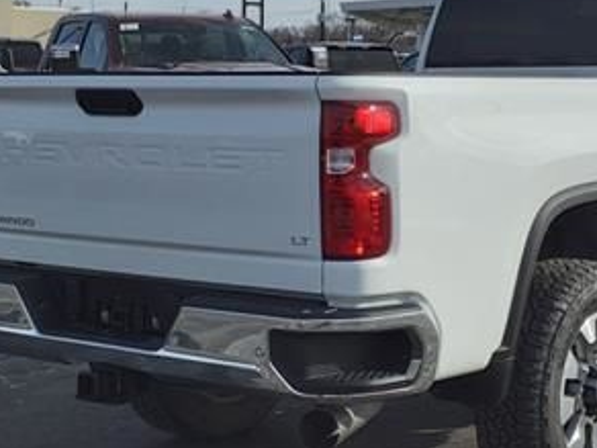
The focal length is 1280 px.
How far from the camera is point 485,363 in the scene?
3.88m

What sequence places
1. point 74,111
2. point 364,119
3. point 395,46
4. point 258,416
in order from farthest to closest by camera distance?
point 395,46, point 258,416, point 74,111, point 364,119

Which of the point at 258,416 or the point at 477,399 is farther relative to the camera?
the point at 258,416

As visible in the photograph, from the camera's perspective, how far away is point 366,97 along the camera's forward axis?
11.4 feet

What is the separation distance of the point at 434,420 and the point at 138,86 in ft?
7.60

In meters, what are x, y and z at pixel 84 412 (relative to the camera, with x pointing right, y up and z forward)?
(-0.97, -0.86, 6.05)

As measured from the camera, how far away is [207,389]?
4.03 metres

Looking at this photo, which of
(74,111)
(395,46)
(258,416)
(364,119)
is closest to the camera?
(364,119)

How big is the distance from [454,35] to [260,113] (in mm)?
2649

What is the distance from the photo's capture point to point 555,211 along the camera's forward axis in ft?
13.2

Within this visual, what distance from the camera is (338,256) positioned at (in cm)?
354

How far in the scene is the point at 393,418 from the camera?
5635 millimetres

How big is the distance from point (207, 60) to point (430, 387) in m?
8.74

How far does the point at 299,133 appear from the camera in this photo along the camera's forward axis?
11.7ft

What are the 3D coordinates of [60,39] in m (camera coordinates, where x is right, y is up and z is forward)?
(-2.47, 1.93, 13.74)

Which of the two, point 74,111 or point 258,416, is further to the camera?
point 258,416

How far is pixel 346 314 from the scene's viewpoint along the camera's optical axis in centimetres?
353

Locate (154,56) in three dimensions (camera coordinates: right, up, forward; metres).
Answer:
(-1.37, 1.60, 12.44)

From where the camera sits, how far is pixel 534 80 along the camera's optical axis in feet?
13.0

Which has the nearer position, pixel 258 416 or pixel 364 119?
pixel 364 119

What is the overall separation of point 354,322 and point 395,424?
7.03ft

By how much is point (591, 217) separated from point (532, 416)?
2.88 feet

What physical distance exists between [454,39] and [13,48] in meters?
7.81
